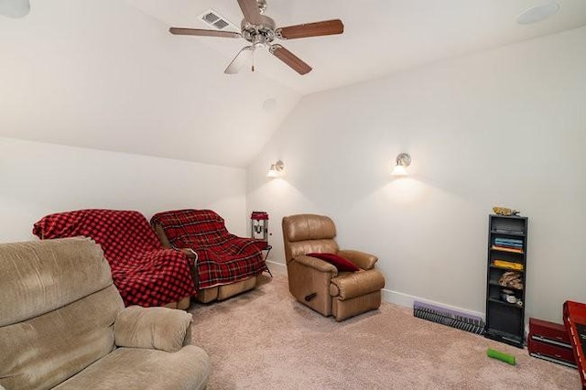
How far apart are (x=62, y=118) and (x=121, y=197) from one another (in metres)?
1.08

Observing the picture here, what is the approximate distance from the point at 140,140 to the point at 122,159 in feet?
1.15

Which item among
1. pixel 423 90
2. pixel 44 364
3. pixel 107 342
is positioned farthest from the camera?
pixel 423 90

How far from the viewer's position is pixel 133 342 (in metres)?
1.63

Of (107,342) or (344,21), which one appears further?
(344,21)

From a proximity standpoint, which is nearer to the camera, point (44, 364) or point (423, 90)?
point (44, 364)

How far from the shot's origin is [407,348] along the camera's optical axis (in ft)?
7.84

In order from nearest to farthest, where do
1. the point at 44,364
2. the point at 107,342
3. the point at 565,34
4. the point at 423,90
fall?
1. the point at 44,364
2. the point at 107,342
3. the point at 565,34
4. the point at 423,90

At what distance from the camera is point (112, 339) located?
5.48ft

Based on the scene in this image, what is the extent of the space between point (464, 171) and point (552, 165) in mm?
682

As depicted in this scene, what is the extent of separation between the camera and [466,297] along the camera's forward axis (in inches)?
116

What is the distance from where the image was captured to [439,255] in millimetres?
3098

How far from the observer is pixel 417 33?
2.54 metres

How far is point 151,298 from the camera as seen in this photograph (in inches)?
99.2

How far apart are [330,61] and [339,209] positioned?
1888mm

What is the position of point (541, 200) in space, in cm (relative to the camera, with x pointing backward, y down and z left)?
(-256, 5, -229)

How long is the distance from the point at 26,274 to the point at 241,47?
257cm

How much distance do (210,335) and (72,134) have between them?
2.55 metres

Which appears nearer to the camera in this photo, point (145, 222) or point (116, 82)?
point (116, 82)

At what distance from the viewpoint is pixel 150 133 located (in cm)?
346

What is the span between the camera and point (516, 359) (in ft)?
7.43

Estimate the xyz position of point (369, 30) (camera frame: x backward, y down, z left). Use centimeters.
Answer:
(-251, -148, -69)

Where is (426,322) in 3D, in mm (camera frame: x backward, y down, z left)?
(-2883, 1327, -1384)
